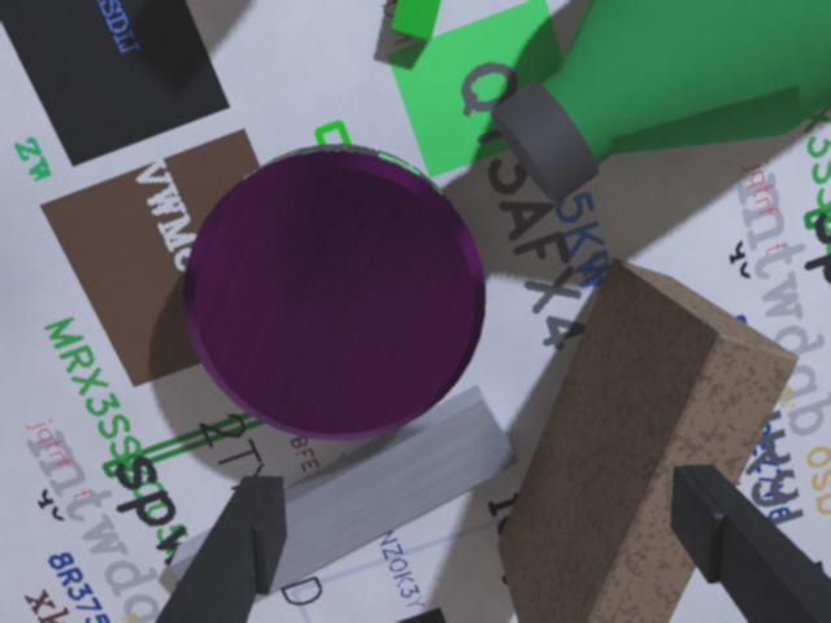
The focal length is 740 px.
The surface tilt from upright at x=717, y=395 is 90°.
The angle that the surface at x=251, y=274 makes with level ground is 0°.
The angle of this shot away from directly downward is 17°.
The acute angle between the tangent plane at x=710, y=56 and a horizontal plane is 31°.
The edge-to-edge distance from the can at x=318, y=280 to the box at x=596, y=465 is 4.0 cm.
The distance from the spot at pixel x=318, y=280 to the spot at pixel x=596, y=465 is 9.4 cm.
